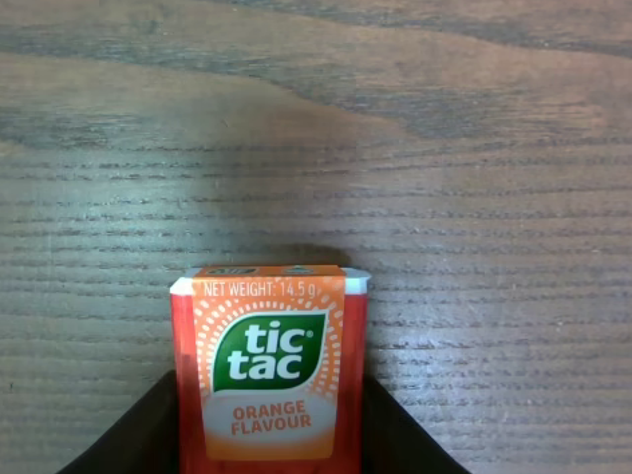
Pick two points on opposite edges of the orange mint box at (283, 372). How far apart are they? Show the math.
Physical size ≈ 3.4 cm
Edges: (177, 372), (362, 372)
Apparent size = 362 - 177 = 185 px
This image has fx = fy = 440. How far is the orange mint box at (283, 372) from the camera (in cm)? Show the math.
Distance from the camera = focal length · physical size / apparent size = 440 · 3.4 / 185 = 8.1 cm
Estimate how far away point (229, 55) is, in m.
0.091
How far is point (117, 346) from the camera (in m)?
0.095
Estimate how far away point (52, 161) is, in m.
0.093
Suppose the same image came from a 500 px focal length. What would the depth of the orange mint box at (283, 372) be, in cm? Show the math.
Distance from the camera = focal length · physical size / apparent size = 500 · 3.4 / 185 = 9.2 cm
